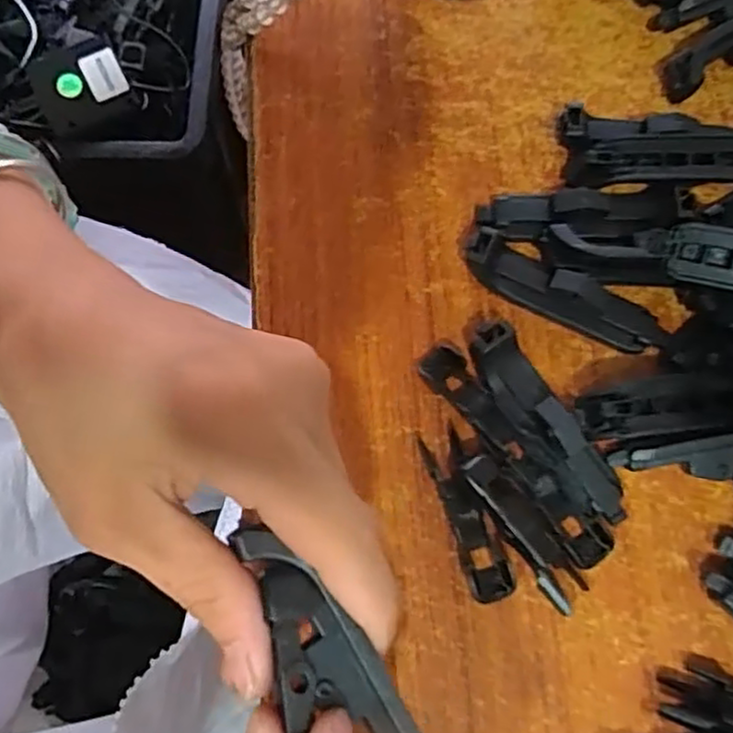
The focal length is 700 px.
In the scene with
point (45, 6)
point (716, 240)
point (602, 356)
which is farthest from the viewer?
point (45, 6)

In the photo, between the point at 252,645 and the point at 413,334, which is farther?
the point at 413,334

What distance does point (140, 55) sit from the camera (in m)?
0.66

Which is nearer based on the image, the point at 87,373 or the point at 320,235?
the point at 87,373

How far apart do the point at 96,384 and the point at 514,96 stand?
20.9cm

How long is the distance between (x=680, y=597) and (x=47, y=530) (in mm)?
292

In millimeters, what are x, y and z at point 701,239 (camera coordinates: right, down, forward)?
(110, -42, 231)

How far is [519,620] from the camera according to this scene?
226 mm

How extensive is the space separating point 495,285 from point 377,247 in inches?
1.82

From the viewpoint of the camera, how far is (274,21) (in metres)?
0.28

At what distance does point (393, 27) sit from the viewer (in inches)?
11.35

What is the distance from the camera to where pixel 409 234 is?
264 mm

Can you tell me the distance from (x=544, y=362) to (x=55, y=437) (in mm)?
166

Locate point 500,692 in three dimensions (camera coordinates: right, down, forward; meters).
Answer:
(0.042, 0.103, 0.220)

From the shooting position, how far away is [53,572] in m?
0.43

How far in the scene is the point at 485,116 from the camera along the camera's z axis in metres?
0.28

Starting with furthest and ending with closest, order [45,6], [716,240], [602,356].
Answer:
[45,6]
[602,356]
[716,240]

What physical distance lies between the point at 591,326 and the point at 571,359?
14mm

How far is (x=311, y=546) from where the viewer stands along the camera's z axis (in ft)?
0.50

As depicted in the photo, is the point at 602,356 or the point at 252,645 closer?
the point at 252,645

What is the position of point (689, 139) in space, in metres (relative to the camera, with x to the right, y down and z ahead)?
(0.120, -0.085, 0.262)

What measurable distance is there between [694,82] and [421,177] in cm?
11.1

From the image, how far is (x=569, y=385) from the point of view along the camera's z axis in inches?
9.80
